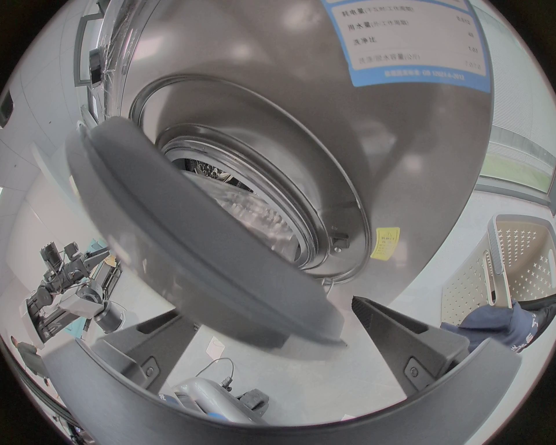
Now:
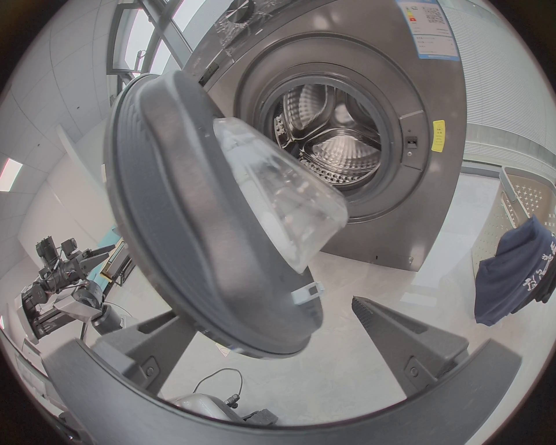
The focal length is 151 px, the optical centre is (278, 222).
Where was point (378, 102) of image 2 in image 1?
[278, 189]
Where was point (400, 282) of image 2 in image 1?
[356, 325]
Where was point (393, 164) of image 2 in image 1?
[318, 255]
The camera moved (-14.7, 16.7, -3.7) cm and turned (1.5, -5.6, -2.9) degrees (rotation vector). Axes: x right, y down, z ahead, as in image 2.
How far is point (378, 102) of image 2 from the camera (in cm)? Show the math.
Match in image 1: (278, 189)
Lens distortion: too large to triangulate
Depth: about 17.5 cm
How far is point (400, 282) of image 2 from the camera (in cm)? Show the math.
Match in image 1: (356, 325)
Lens distortion: too large to triangulate
Depth: about 42.4 cm
